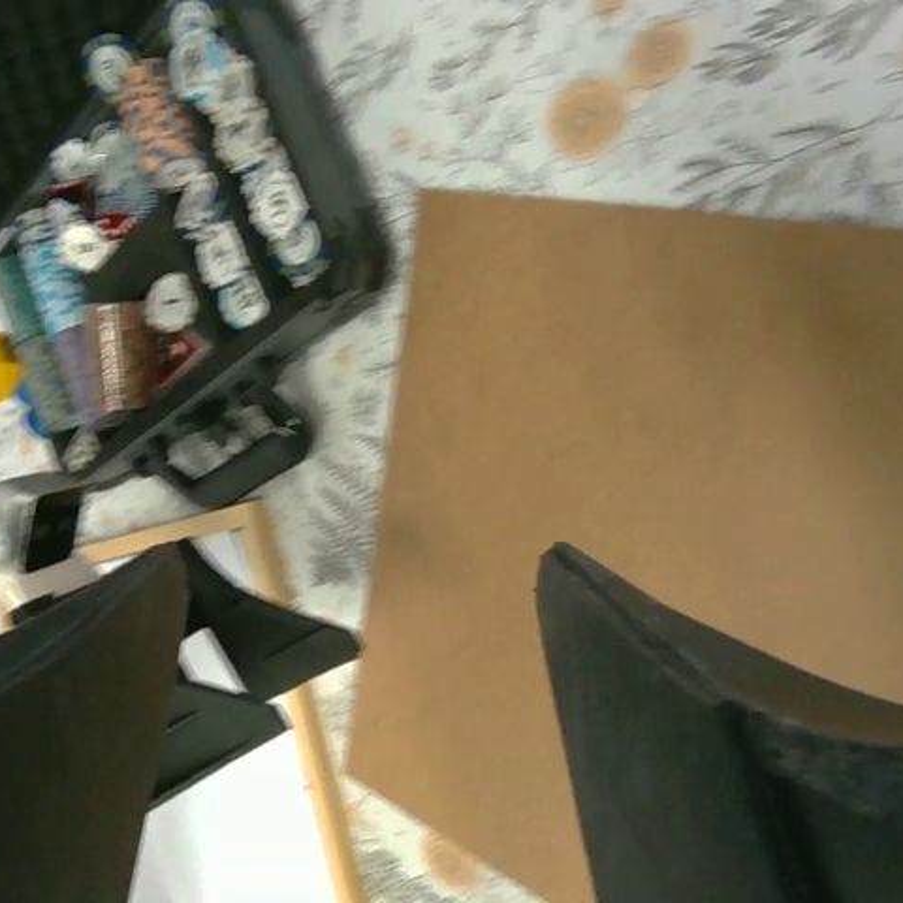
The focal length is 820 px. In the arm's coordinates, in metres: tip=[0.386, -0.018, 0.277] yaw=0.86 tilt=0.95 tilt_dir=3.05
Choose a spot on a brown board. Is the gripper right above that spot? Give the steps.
Brown board: pixel (817, 414)
Where the gripper would land: (750, 427)
Gap right in the picture ≈ 0.026 m
Gap up in the picture ≈ 0.007 m
Picture right, in the arm's axes = (cos(yaw), sin(yaw)) = (cos(0.86), sin(0.86)) = (0.652, 0.758)
Picture up, in the arm's axes = (-sin(yaw), cos(yaw)) = (-0.758, 0.652)
Move = gap right * picture right + gap up * picture up = 0.026 * (0.652, 0.758) + 0.007 * (-0.758, 0.652) = (0.012, 0.024) m
New position = tip + move = (0.386, -0.018) + (0.012, 0.024) = (0.398, 0.006) m
Distance to move = sqrt(0.012^2 + 0.024^2) = 0.027 m
Lined up (within 0.02 m)? 0.027 >= 0.02, so no
